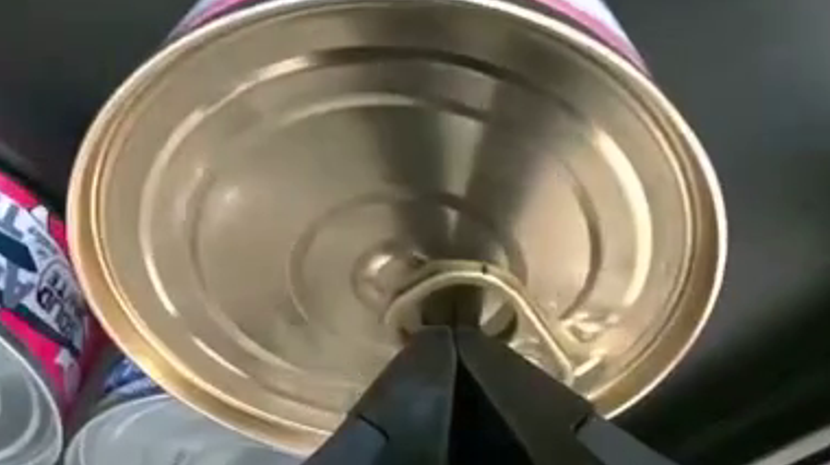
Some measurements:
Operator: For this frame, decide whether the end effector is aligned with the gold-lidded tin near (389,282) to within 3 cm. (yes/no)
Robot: Yes
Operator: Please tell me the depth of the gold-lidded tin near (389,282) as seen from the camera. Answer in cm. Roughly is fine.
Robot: 11 cm
